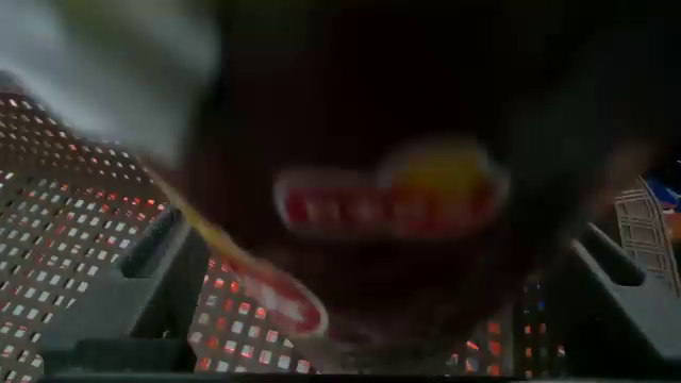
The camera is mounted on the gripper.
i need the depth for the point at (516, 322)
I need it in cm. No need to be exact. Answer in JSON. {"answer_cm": 19}
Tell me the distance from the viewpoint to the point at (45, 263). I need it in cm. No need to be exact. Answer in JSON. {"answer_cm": 24}
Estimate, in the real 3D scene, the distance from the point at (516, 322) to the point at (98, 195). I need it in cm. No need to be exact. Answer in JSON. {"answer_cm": 31}
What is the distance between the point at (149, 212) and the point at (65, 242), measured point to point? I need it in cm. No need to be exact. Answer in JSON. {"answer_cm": 6}
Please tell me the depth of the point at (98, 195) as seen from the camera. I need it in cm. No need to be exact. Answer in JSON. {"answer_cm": 27}
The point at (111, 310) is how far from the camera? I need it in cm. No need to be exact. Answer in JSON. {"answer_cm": 7}
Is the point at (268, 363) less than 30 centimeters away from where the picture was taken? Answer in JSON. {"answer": true}
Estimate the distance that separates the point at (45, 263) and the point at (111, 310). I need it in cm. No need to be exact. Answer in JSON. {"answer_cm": 23}
